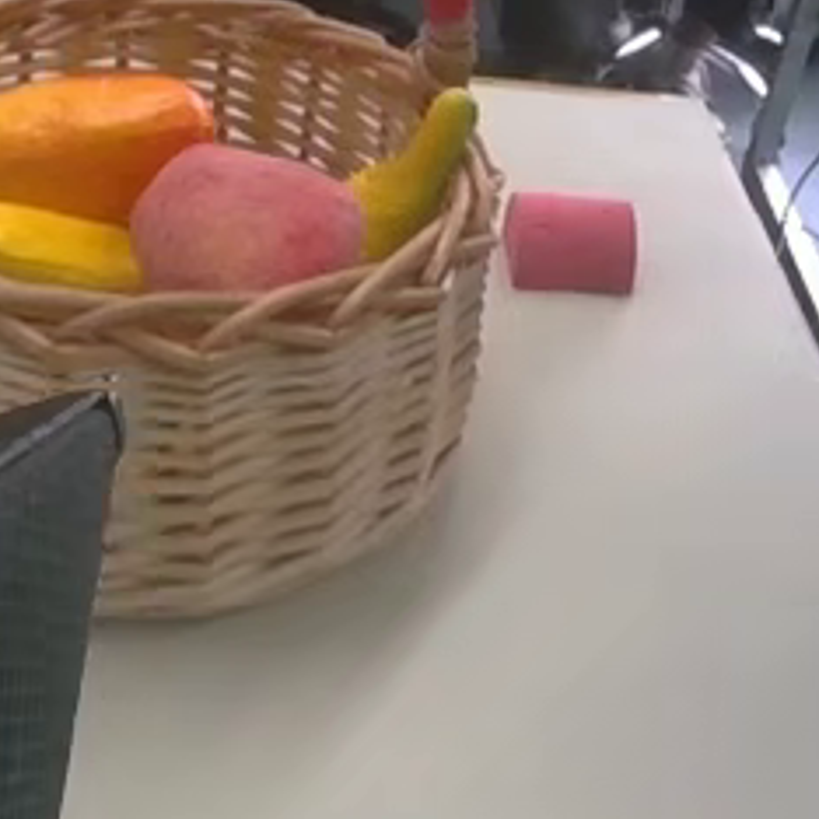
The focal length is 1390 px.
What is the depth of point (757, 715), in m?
0.369
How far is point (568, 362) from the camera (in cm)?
49.5
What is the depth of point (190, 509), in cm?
33.9
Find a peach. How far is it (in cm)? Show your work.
Position in the image: (232, 218)
Edges: (134, 217), (362, 217)
Size in pixels = 362 - 134 = 228 px
True size ≈ 6.0 cm
Distance from the camera = focal length * true size / size in pixels = 1390 * 6.0 / 228 = 36.6 cm
